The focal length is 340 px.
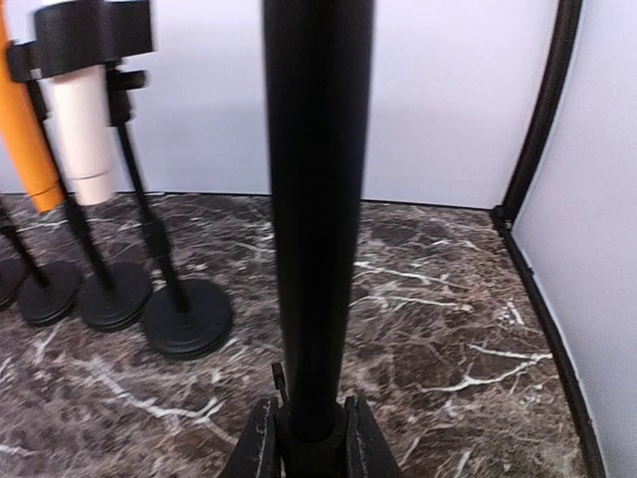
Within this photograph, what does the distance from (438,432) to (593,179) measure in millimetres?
393

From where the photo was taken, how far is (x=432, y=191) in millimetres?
576

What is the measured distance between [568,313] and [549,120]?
30.5 cm

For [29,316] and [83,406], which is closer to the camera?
[83,406]

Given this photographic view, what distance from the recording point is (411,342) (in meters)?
0.356

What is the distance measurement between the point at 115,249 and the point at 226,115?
26.9 cm

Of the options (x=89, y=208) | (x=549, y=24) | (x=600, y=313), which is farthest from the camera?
(x=89, y=208)

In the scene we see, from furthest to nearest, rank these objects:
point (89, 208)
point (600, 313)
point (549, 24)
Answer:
point (89, 208)
point (549, 24)
point (600, 313)

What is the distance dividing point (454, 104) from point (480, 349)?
360mm

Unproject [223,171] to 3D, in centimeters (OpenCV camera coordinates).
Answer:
(-14.9, -11.8, 57.2)

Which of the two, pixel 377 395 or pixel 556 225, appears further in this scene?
pixel 556 225

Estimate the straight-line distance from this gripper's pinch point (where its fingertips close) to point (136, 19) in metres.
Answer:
0.221

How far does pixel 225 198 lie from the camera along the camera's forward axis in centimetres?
55.6

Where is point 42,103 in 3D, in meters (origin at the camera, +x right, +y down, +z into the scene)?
(-0.221, -0.113, 0.207)

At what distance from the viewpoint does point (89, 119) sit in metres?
0.159

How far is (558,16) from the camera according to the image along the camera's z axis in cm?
34.2

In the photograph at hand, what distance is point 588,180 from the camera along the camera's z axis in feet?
1.206

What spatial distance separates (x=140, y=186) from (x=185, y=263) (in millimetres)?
210

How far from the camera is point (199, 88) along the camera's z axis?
1.557ft

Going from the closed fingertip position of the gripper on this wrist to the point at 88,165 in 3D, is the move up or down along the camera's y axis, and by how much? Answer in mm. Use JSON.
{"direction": "up", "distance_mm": 96}

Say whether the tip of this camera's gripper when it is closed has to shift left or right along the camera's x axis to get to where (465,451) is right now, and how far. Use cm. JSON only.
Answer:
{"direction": "right", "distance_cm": 14.6}

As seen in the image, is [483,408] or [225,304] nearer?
[483,408]

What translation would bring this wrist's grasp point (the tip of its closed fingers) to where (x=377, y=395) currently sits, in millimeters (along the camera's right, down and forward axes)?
(67, 101, 213)

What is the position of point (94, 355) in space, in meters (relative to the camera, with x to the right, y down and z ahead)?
(-0.246, 0.132, 0.322)

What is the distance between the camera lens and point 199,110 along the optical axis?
1.637 feet

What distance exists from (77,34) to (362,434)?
0.208 m

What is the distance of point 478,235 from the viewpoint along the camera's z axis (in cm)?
50.1
